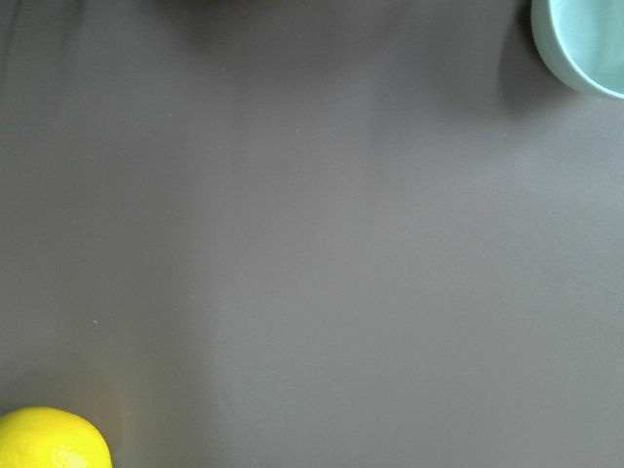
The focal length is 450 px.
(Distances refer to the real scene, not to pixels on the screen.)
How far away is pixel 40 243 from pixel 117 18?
0.17 meters

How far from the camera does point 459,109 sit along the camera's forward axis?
34.3cm

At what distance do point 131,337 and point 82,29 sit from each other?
21.8 cm

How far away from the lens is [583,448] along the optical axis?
1.273 feet

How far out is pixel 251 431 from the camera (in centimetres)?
35.1

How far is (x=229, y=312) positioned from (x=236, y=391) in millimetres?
62

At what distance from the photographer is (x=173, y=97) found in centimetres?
31.7

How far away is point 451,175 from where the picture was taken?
0.35 meters

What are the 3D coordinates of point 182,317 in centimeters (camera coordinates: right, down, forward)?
(-9.7, 6.3, 33.4)

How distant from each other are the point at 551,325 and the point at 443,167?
0.16 metres

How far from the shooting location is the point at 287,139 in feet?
1.08

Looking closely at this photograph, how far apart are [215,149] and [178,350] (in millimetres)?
151

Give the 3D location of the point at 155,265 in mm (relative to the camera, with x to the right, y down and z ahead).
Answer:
(-115, 24, 328)

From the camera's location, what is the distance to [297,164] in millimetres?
332

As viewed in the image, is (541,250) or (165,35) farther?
(541,250)

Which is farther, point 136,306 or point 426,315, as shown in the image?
point 426,315

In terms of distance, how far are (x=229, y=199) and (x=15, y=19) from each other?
0.18 meters

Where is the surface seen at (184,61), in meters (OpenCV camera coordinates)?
(-0.090, -0.120, 0.316)

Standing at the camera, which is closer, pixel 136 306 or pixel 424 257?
pixel 136 306

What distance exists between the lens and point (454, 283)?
1.172 feet

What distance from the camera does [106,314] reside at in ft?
1.08
